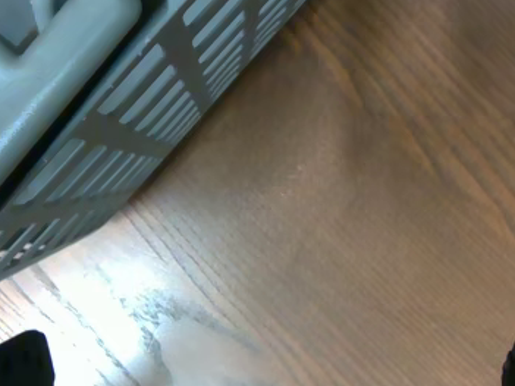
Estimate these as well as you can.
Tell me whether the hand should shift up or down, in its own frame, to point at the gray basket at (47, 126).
up
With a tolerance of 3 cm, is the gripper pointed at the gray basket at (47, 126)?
nope
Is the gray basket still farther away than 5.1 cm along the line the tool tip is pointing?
nope
